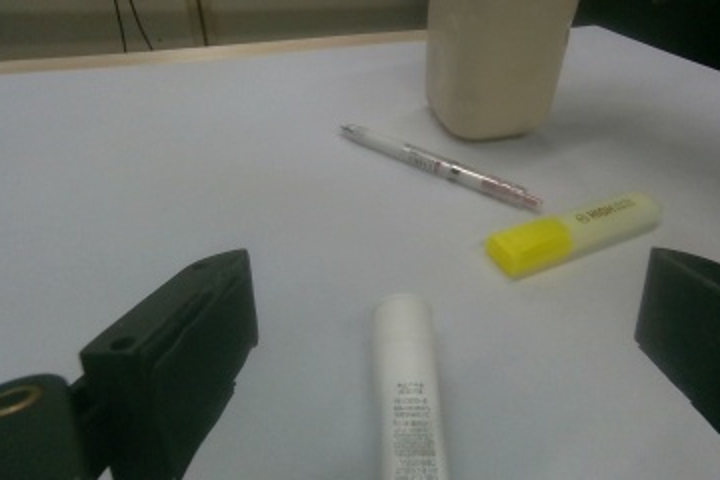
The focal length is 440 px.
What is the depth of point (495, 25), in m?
0.26
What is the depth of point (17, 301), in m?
0.18
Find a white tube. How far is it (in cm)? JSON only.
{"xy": [407, 385], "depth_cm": 14.1}
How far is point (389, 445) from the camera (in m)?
0.13
